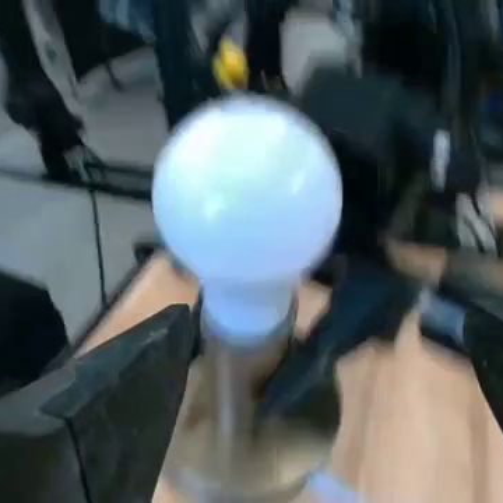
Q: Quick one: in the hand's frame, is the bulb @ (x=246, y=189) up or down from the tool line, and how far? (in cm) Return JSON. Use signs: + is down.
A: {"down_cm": -2.7}
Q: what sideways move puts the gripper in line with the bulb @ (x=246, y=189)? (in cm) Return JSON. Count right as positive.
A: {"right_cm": -2.2}
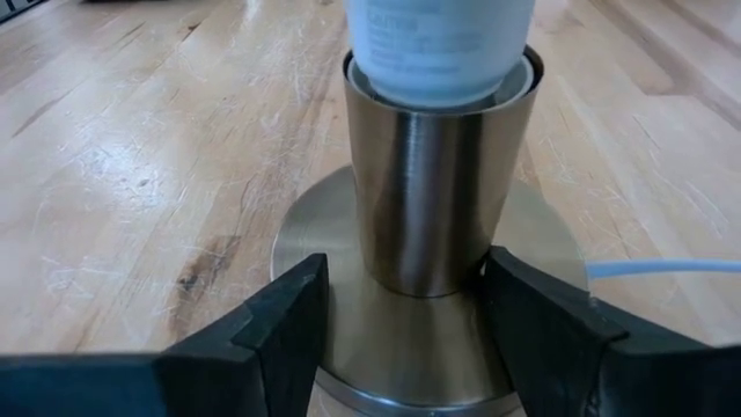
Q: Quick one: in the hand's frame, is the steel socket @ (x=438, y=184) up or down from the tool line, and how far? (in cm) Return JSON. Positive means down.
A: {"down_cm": -3.2}
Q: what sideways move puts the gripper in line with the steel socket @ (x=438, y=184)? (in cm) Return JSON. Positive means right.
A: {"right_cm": 0.5}
